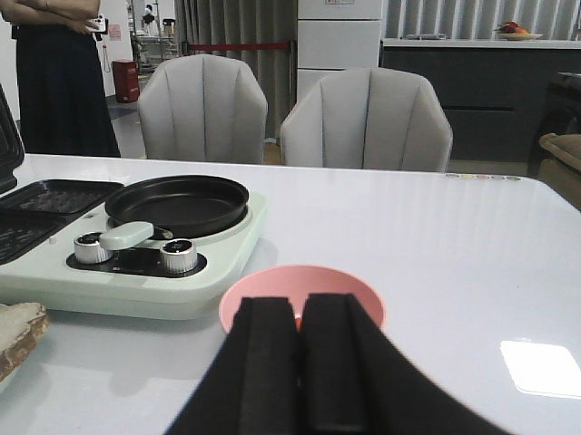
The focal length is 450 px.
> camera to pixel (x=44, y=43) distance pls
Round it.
205 cm.
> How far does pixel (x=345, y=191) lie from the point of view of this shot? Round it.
78 cm.
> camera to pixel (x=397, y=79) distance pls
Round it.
129 cm.
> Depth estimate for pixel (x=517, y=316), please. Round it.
45 cm.
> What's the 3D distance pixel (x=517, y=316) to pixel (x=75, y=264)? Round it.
43 cm.
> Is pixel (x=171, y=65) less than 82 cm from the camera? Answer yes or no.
No.
